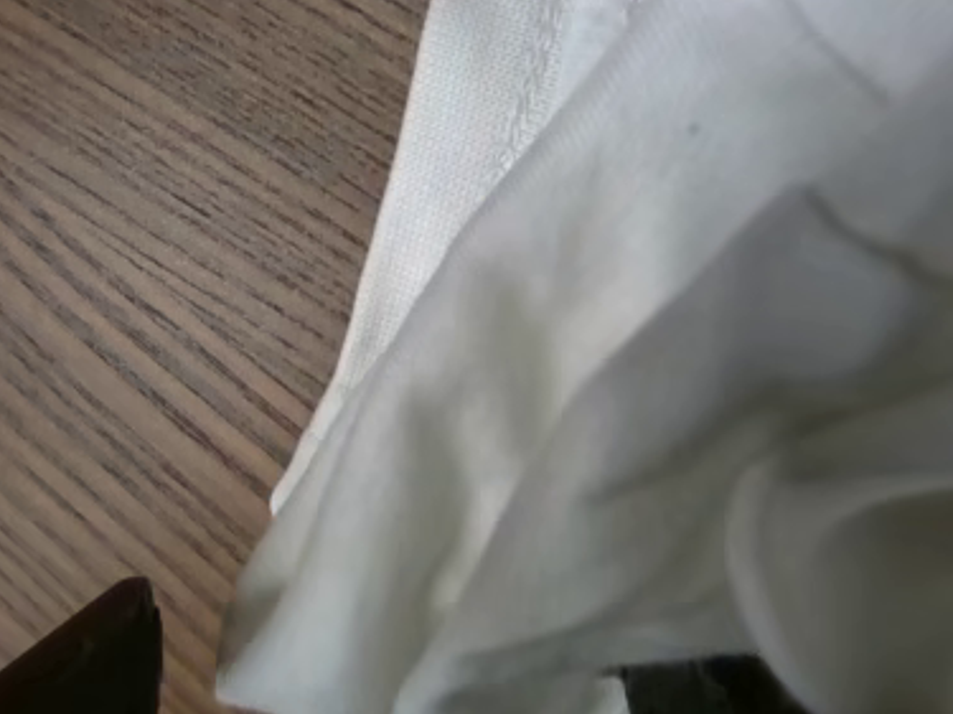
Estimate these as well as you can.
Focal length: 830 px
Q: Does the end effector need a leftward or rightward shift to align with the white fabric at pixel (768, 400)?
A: Right, that's it.
